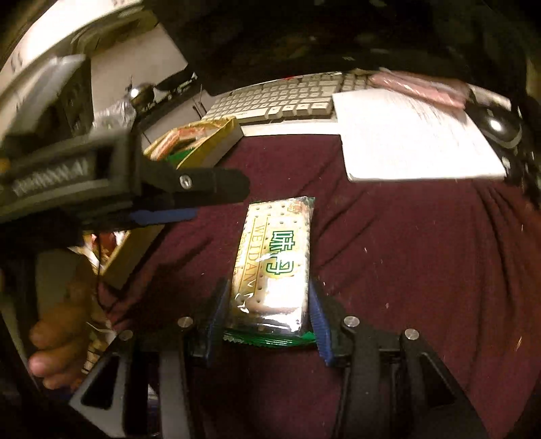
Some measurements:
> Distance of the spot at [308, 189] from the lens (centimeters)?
18.4 cm
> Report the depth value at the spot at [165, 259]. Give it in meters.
0.193 m
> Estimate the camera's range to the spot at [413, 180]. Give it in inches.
5.8 in
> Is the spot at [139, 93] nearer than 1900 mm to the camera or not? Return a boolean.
true
